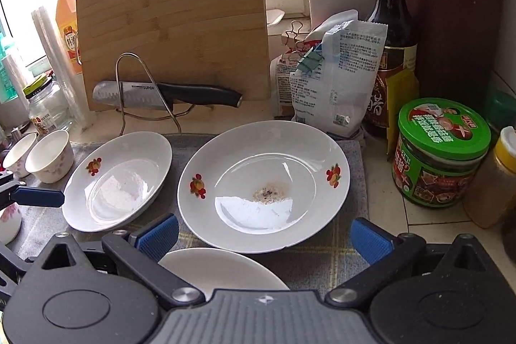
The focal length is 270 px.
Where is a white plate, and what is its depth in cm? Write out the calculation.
Position in the image: (256, 190)
Edges: (179, 210), (347, 163)
Span in pixels = √((347 - 179)² + (210 - 163)²) = 174 px
Actual span ≈ 17.7 cm
Depth = focal length · actual span / span in pixels = 270 · 17.7 / 174 = 27.5 cm
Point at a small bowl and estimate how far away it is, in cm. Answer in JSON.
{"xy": [50, 169], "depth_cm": 33.9}
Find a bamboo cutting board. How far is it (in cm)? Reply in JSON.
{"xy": [184, 5], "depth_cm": 31.6}
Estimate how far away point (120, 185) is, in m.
0.337
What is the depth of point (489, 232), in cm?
20.1
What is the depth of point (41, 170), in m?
0.329
